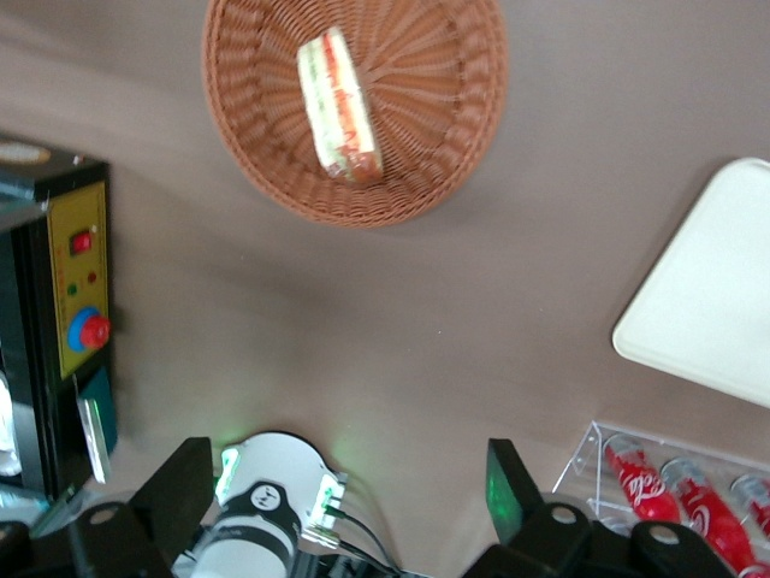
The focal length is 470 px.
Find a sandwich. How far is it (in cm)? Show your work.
Location: (339, 107)
Edge pixels: (306, 118), (364, 101)
Size in the image = √((364 - 306)² + (118 - 101)²) = 60 px
Real size ≈ 5.6 cm
Distance from the camera = focal length · real size / size in the image = 470 · 5.6 / 60 = 43.9 cm
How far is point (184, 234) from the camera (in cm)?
59.8
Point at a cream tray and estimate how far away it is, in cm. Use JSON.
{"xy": [722, 313], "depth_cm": 57.6}
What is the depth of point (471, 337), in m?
0.63
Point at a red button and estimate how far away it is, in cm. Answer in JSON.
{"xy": [98, 332], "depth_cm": 60.7}
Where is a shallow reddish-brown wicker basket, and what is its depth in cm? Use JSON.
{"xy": [446, 107], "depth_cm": 49.8}
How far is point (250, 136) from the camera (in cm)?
50.3
